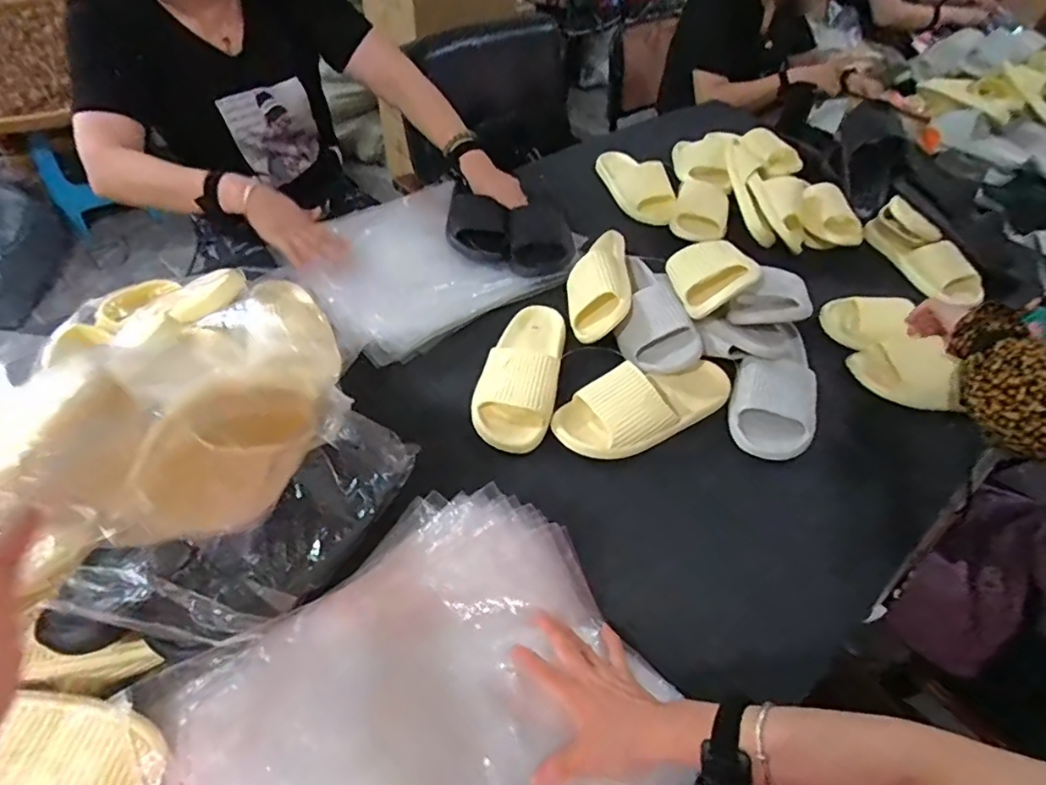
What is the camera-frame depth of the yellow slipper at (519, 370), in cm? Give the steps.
Edge pixels: (545, 306), (497, 450)
Physical size across the line of sight ≈ 21.2 cm
Size in the image = √((545 - 497)² + (450 - 306)²) = 152 px
Focal length ≈ 570 px
Distance from the camera = focal length × physical size / size in the image = 570 × 21.2 / 152 = 79.5 cm
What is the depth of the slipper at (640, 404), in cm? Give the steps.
Edge pixels: (564, 446), (713, 363)
Physical size across the line of sight ≈ 23.2 cm
Size in the image = √((713 - 564)² + (446 - 363)²) = 171 px
Distance from the camera = focal length × physical size / size in the image = 570 × 23.2 / 171 = 77.3 cm
